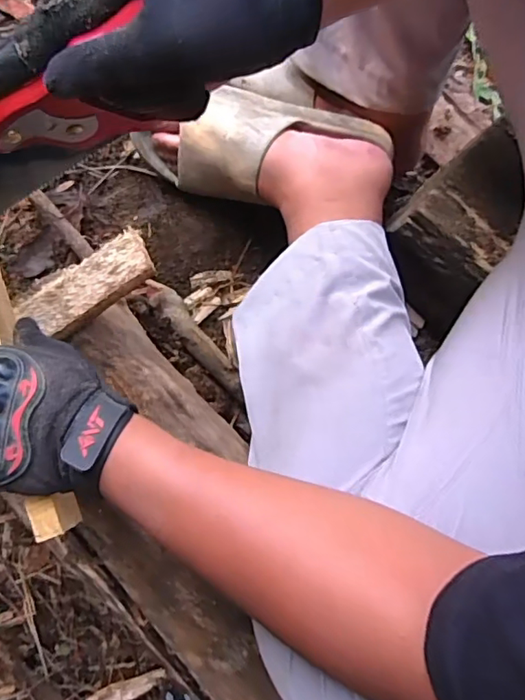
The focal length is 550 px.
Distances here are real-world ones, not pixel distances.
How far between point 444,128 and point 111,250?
1.603 feet

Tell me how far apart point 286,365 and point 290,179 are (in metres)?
0.187

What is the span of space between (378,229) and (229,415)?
26.2cm

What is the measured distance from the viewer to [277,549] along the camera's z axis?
0.332 m

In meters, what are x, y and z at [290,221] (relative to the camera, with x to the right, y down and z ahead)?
(0.023, -0.132, 0.554)

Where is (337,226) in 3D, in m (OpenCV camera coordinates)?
(0.064, -0.119, 0.523)

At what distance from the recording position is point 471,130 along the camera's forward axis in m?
0.738

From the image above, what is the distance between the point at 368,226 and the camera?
1.765 feet

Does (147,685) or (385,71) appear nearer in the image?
(385,71)

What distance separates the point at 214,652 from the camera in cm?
49.9

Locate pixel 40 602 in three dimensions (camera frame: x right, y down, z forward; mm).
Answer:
(-258, 284, 625)

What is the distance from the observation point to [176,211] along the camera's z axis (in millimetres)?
638

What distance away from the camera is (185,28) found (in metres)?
0.255

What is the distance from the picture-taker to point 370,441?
17.21 inches

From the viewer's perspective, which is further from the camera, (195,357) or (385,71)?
(195,357)

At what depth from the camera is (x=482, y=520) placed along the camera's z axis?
0.383m

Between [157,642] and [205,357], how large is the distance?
11.02 inches

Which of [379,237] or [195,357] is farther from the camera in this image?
[195,357]

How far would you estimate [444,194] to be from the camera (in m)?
0.566

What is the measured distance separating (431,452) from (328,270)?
175 mm
